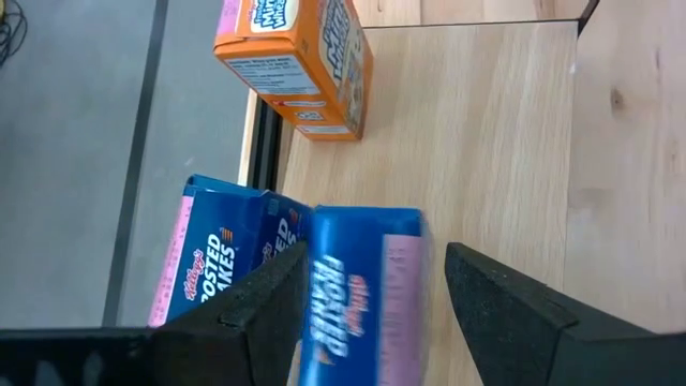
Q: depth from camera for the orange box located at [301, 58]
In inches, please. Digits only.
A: 6.1
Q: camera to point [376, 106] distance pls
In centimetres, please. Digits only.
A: 26.3
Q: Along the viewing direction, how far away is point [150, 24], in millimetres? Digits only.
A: 1633
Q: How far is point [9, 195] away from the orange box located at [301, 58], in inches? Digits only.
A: 87.0
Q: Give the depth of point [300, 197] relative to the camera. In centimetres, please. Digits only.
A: 26.6
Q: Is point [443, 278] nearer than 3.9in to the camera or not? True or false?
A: False.
